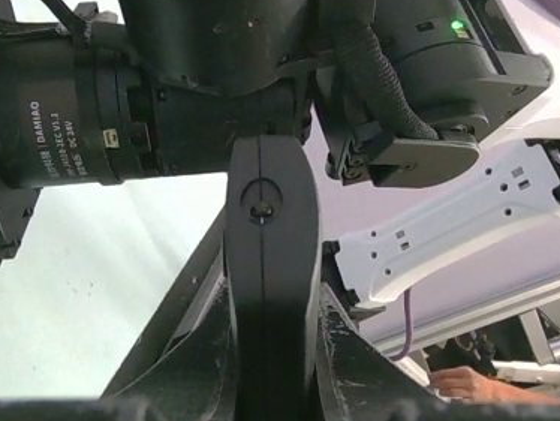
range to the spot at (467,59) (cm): 20
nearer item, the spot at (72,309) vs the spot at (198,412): spot at (198,412)
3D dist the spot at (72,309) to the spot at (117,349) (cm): 5
